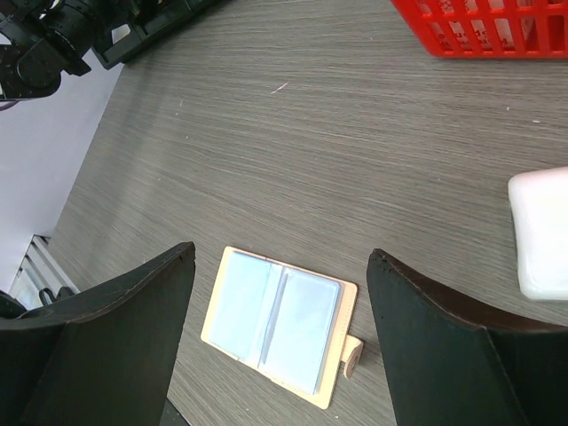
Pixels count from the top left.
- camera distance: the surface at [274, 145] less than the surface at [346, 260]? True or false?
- False
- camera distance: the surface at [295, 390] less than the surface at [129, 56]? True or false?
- True
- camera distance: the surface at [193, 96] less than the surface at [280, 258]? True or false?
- False
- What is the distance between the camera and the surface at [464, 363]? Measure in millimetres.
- 69 mm
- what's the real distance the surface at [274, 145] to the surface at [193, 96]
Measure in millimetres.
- 192 mm
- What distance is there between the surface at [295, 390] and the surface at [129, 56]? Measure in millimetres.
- 606 mm
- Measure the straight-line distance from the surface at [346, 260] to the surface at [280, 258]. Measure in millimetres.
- 70 mm
